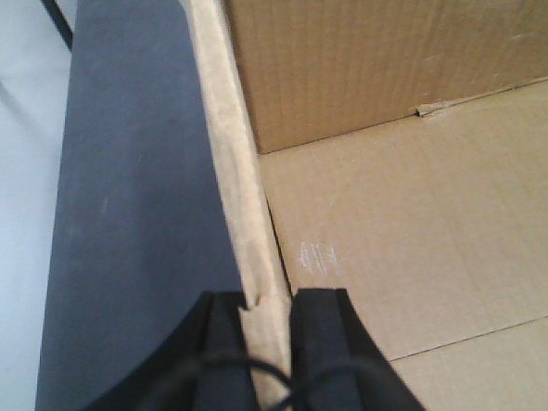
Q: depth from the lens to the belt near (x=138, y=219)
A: about 53.8 centimetres
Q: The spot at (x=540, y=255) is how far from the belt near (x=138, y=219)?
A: about 40.7 centimetres
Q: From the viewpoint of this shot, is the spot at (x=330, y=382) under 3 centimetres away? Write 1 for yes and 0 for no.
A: 0
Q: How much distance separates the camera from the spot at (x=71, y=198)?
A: about 56.6 centimetres
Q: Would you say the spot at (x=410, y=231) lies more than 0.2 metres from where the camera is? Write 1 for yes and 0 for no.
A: 1
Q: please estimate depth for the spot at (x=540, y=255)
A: about 29.4 centimetres
